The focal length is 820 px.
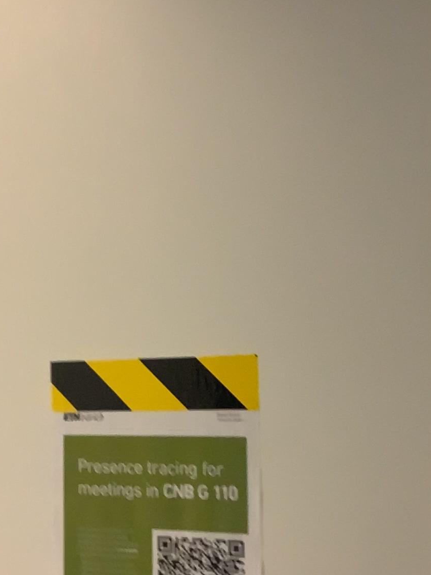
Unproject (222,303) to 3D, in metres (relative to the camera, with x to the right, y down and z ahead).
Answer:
(0.01, 0.01, 0.74)

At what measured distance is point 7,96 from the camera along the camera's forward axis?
2.74 ft

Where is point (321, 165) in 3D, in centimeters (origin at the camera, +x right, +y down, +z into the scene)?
(9, -11, 72)

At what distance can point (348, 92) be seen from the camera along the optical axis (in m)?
0.72

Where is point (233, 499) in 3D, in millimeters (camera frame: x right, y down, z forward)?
(16, 189, 723)

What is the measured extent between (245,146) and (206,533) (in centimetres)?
35

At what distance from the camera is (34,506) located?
0.78m

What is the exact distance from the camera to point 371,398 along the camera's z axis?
688 mm

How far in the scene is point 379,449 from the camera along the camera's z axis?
2.24ft

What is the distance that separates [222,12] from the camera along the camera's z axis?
2.51ft

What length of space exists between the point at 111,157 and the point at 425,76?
0.96 feet

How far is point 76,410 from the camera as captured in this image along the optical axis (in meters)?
0.77

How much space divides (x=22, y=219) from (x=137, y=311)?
0.16m

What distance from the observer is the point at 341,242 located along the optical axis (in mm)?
712

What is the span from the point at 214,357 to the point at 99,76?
294 mm

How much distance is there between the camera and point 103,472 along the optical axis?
2.50 ft
